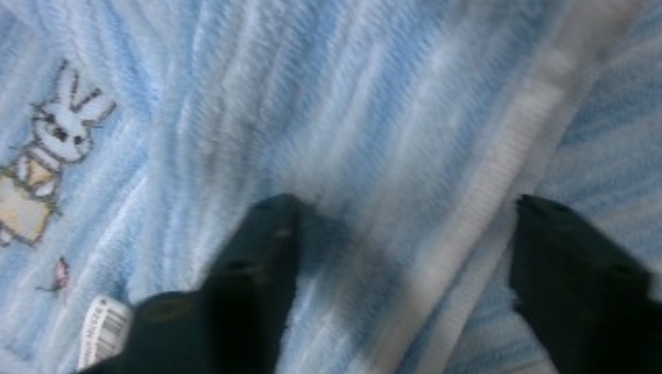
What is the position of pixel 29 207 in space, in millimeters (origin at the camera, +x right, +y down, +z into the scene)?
(-94, 7, 146)

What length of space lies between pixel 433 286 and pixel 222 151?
0.056 meters

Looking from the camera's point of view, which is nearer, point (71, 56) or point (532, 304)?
point (532, 304)

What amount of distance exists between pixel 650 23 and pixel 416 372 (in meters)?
0.108

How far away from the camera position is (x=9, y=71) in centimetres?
14.2

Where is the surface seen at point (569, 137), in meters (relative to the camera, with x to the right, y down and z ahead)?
(0.064, -0.013, 0.116)

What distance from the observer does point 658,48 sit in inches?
4.33

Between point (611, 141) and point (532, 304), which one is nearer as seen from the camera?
point (532, 304)

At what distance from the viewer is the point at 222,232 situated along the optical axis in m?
0.111

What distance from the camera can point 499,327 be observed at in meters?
0.122

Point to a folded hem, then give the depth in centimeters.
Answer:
(501,178), 9.0 centimeters

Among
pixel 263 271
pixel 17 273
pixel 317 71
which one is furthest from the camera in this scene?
pixel 17 273

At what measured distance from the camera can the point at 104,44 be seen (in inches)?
4.30

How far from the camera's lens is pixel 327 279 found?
109 millimetres

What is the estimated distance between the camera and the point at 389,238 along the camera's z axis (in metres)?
0.099

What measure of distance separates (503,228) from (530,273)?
1.3 centimetres

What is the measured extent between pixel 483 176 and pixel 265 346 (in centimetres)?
5.4

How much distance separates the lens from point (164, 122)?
0.350 ft
